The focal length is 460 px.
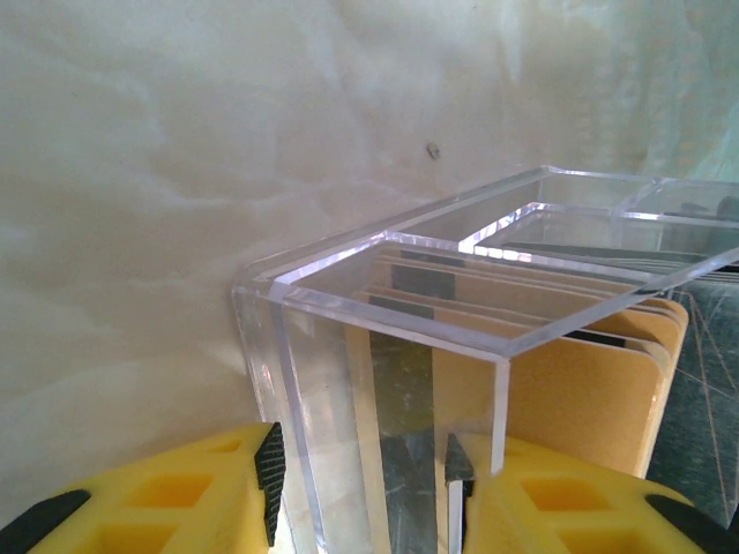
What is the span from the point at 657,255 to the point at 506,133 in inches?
1.97

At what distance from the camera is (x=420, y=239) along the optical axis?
3.75 inches

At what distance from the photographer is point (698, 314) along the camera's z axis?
7.9 cm

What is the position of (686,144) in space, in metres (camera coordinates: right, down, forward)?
(0.133, -0.056, 0.184)

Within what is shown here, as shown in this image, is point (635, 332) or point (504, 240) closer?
point (635, 332)

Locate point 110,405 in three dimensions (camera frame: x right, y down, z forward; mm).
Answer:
(-42, 21, 75)

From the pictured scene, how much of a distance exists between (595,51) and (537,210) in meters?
0.06

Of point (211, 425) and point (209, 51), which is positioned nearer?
point (209, 51)

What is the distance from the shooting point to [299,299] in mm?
77

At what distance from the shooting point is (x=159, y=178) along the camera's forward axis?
0.227ft

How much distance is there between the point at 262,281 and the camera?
8.3cm

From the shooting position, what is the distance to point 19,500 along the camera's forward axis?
71 mm

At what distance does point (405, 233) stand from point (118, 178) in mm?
55

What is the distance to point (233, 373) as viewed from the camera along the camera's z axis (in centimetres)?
8.8

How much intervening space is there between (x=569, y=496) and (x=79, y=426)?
7.9 centimetres

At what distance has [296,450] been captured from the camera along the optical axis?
0.10 meters
